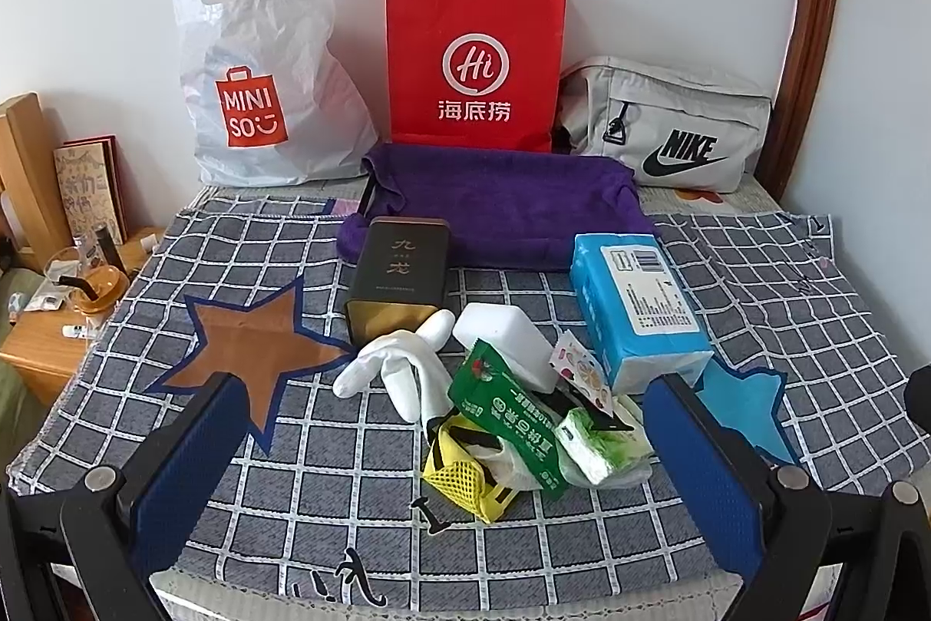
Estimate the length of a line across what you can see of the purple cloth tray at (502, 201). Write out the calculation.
Physical size ≈ 34.4 cm
Edges: (360, 203), (645, 215)
Apparent size = sqrt((645 - 360)^2 + (215 - 203)^2) = 285 px
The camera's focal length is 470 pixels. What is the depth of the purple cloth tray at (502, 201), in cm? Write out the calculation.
Distance from the camera = focal length * physical size / apparent size = 470 * 34.4 / 285 = 56.7 cm
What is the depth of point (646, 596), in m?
0.229
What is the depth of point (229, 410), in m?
0.095
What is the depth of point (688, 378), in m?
0.359
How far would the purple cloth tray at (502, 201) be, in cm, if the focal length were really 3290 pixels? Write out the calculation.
Distance from the camera = focal length * physical size / apparent size = 3290 * 34.4 / 285 = 397.1 cm
